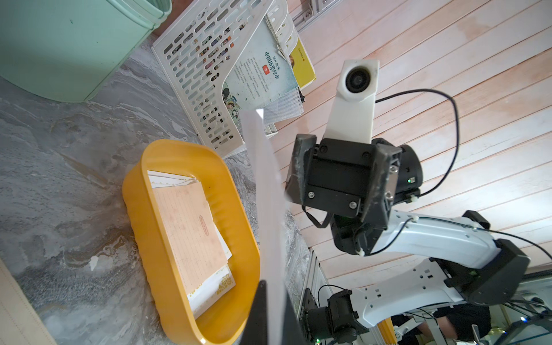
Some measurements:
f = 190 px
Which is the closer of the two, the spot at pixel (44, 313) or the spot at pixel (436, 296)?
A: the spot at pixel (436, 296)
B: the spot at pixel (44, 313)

B

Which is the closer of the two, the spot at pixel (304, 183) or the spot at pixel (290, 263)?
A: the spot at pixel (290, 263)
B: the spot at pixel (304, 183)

B

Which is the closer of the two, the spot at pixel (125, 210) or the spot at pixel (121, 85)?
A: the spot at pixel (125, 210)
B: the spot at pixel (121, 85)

A

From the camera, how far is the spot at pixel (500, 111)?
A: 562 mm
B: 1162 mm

A

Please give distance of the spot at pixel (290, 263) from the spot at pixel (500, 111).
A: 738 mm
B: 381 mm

A

